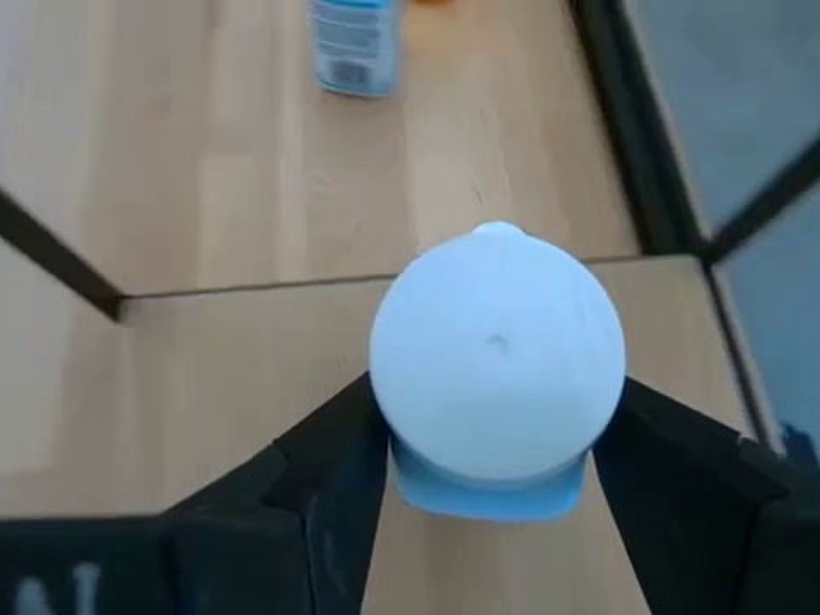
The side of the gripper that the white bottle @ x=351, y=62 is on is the left.
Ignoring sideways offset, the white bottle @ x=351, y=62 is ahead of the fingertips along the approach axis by 17.8 cm.
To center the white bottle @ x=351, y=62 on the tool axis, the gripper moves 5.3 cm left and 7.1 cm up.
